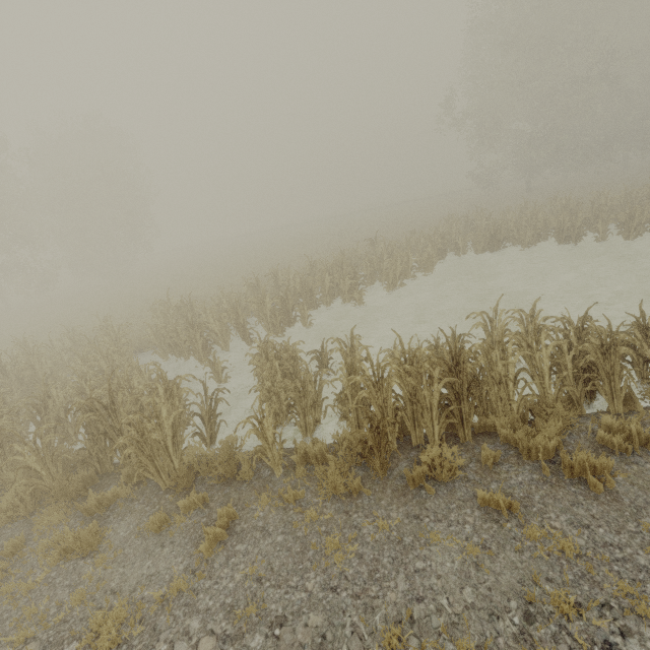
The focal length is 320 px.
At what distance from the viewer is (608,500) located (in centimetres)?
420

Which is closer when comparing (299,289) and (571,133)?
(299,289)

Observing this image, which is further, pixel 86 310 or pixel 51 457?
pixel 86 310

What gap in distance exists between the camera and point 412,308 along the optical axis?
13.5 meters

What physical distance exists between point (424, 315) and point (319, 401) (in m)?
7.04

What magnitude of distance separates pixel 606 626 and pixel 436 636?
5.27 ft

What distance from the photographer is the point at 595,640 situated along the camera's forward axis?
3033 mm

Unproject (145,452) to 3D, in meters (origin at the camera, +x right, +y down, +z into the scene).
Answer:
(-3.13, 2.23, 5.68)

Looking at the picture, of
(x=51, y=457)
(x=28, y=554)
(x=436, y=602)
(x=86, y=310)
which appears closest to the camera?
(x=436, y=602)

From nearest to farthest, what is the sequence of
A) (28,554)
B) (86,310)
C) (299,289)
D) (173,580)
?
1. (173,580)
2. (28,554)
3. (299,289)
4. (86,310)

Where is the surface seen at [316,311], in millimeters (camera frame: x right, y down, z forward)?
(-379, -602, 14258)

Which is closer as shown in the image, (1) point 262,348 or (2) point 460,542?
(2) point 460,542

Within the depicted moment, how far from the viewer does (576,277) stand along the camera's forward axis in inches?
511

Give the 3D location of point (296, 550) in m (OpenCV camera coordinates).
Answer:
(-0.39, 3.08, 4.43)

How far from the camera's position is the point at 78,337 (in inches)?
512

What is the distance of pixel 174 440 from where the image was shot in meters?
5.97

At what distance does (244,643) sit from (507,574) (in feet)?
9.97

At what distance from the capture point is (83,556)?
16.2 feet

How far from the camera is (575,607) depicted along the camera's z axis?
3295 millimetres

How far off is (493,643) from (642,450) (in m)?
3.61

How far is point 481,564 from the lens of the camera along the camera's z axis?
12.3 feet

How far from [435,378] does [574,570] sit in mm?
2720
